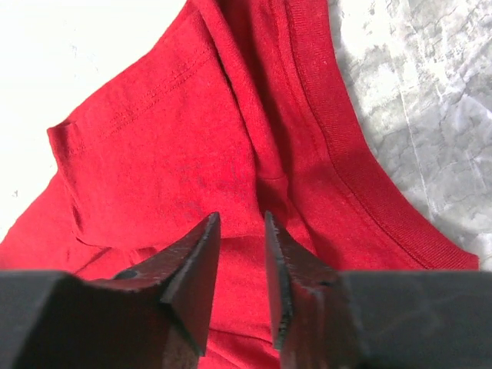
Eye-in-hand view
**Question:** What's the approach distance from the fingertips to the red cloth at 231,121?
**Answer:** 5.8 cm

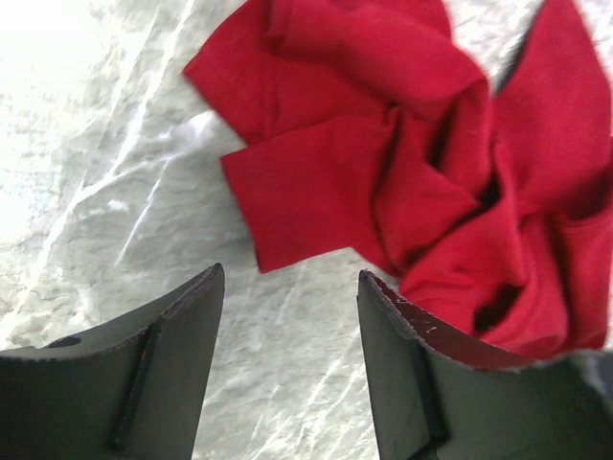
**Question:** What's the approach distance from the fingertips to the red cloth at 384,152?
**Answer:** 9.5 cm

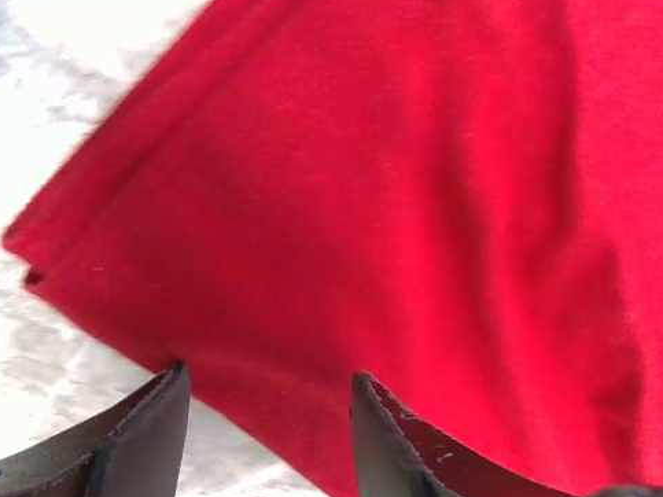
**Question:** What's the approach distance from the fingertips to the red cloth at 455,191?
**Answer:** 4.7 cm

